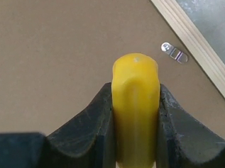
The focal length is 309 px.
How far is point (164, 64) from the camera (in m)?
0.25
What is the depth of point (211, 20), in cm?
25.1
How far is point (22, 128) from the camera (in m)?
0.26
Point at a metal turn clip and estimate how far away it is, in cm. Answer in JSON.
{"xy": [174, 52], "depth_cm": 24.8}
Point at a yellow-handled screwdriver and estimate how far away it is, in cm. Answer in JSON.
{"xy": [136, 105], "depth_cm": 10.4}
